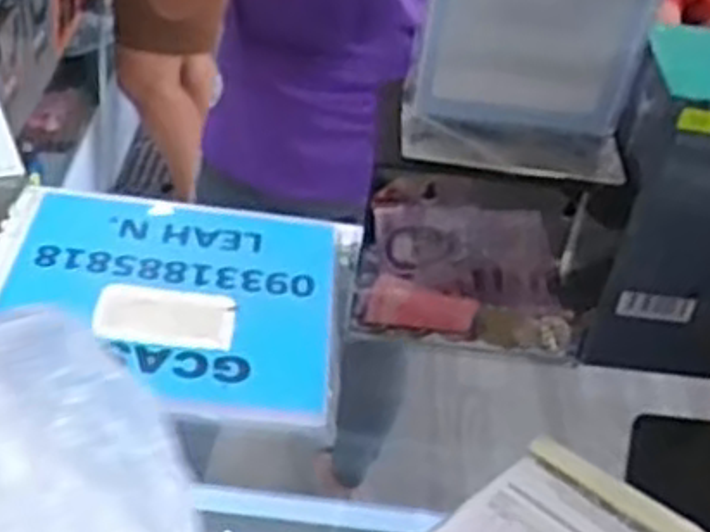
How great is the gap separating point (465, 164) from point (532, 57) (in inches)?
2.75

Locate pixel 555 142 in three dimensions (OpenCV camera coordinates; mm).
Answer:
(115, -71, 621)

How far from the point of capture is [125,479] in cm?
25.5

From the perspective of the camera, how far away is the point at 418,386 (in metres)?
2.083

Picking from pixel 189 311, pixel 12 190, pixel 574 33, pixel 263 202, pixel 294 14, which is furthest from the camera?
pixel 263 202

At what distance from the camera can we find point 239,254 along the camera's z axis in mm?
731

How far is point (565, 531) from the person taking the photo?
22.83 inches

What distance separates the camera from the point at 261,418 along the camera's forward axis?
2.008 ft

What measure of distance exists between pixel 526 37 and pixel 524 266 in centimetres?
16.2

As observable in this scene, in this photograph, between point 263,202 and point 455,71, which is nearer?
point 455,71

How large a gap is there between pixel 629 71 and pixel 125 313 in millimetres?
329

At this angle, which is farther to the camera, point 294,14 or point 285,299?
point 294,14

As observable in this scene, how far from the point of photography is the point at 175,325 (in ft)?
2.182

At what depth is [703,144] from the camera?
22.86 inches

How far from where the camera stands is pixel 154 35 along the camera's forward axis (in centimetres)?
200.0

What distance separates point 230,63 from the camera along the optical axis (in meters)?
1.279

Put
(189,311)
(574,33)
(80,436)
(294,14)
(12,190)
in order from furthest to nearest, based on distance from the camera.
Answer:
(294,14), (12,190), (189,311), (574,33), (80,436)

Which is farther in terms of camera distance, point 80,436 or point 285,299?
point 285,299

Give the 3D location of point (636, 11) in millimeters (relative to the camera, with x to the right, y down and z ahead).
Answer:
(148, -135, 570)

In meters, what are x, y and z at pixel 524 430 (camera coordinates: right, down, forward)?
(0.324, 0.316, 2.079)

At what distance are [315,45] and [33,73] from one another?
696mm

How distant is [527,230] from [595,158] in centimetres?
7.1

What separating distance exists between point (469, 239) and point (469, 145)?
0.305ft
